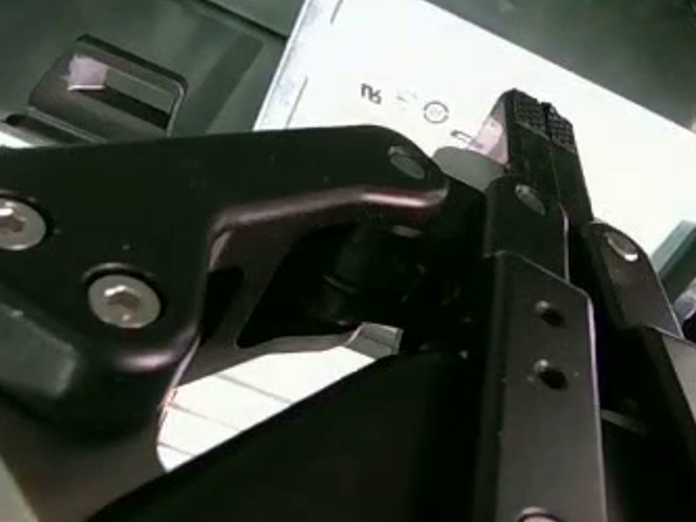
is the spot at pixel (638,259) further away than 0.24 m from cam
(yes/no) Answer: No.
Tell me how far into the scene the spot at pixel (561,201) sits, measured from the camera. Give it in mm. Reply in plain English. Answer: In camera coordinates, the spot at pixel (561,201) has a depth of 128 mm.
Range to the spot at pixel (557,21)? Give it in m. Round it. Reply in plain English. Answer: Along the camera's viewing axis, the spot at pixel (557,21) is 0.22 m out.
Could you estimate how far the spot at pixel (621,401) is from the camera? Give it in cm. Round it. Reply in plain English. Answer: Along the camera's viewing axis, the spot at pixel (621,401) is 10 cm out.
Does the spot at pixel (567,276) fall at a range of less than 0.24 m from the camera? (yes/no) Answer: Yes.
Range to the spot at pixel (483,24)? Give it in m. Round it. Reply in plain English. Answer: The depth of the spot at pixel (483,24) is 0.20 m.
